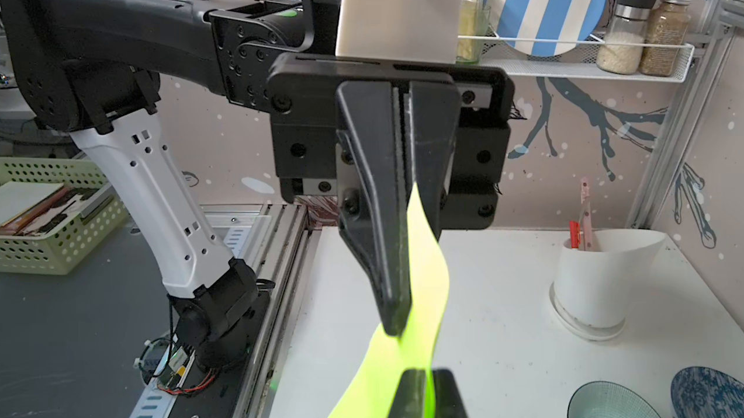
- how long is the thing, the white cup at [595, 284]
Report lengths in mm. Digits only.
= 164
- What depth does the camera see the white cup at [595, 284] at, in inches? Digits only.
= 21.4
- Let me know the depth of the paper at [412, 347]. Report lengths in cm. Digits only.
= 9.6
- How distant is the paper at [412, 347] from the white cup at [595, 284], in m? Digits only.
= 0.521
